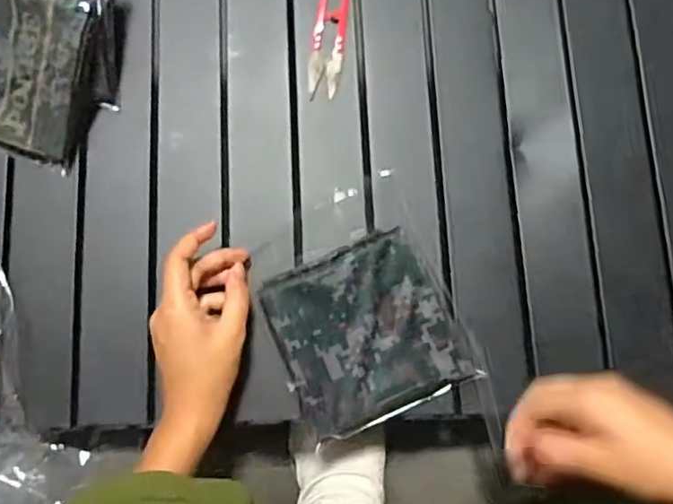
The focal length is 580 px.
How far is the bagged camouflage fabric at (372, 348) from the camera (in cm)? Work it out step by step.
Opposite edges: (285, 368), (448, 296)
Real span ≈ 13.7 cm
Span in the image = √((448 − 285)² + (368 − 296)²) = 178 px
Distance from the camera = focal length × real span / span in the image = 580 × 13.7 / 178 = 44.6 cm
